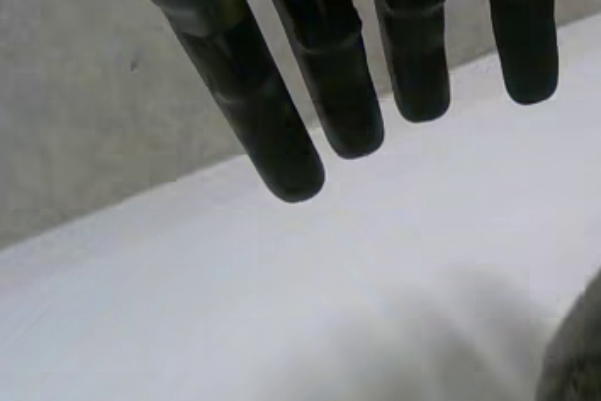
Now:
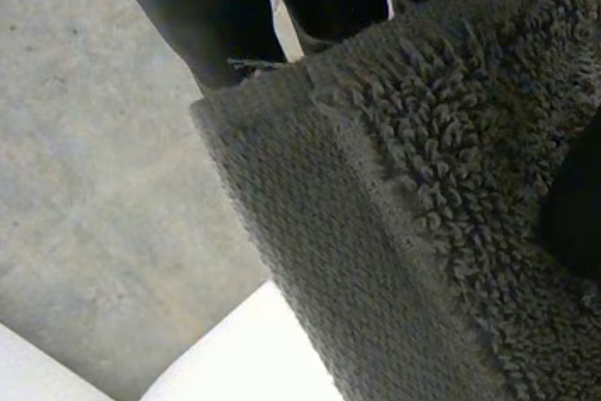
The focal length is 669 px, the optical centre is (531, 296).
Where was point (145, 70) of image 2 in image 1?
out of view
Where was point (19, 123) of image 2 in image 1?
out of view
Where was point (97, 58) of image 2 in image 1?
out of view
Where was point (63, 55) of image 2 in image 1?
out of view
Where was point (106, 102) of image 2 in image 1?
out of view
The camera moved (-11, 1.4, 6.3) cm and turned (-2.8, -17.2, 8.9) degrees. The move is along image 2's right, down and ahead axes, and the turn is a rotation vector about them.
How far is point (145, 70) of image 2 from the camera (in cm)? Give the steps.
In image 1: out of view, so can't triangulate
Estimated depth ≈ 51.2 cm
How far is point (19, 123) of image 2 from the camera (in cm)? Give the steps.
In image 1: out of view, so can't triangulate
Estimated depth ≈ 50.3 cm
